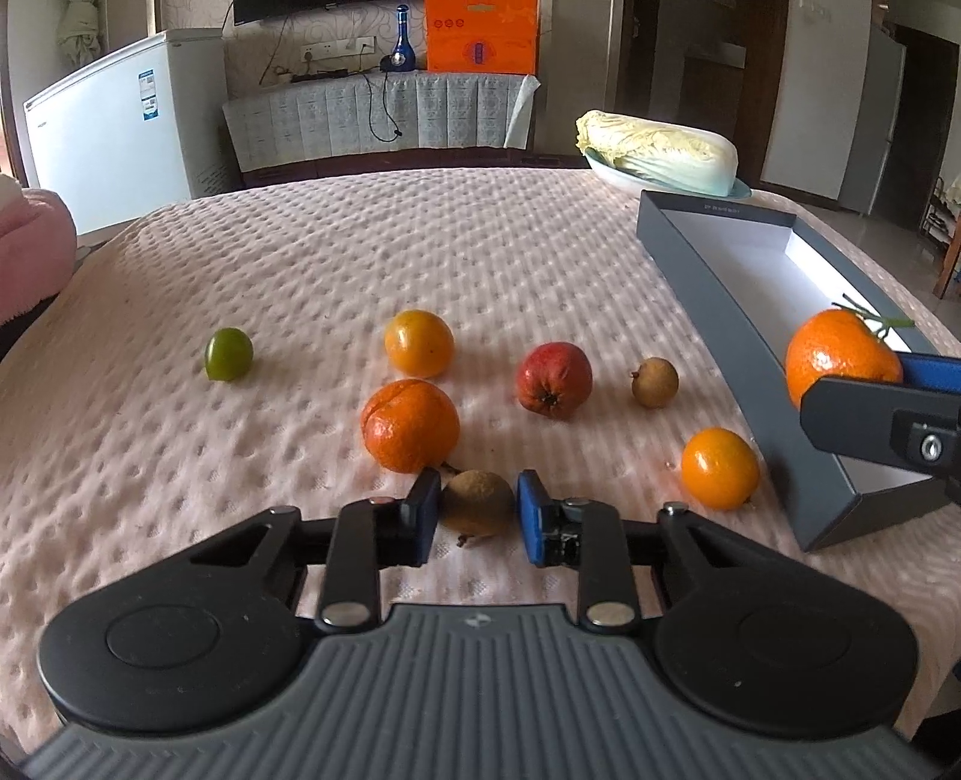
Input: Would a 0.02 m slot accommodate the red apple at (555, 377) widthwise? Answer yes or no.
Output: No.
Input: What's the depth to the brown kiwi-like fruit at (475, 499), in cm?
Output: 14.1 cm.
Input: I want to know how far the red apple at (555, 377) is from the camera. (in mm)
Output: 188 mm.
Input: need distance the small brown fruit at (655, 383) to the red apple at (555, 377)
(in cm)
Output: 5.2 cm.
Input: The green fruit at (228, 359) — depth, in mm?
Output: 211 mm.
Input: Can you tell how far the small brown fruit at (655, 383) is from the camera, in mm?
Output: 201 mm.
